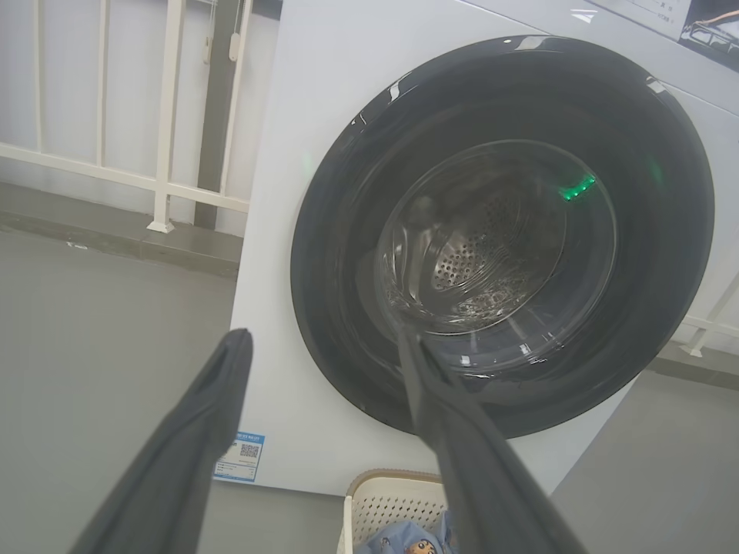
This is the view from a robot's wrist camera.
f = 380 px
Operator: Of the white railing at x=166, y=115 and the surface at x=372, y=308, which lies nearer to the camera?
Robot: the surface at x=372, y=308
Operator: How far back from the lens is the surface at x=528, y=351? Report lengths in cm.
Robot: 54.5 centimetres
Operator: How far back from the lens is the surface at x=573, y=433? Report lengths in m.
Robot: 0.619 metres
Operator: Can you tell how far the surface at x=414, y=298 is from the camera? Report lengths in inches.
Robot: 20.7 inches
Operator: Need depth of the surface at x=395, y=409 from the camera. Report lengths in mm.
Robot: 504 millimetres
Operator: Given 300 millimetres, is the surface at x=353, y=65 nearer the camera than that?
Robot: no
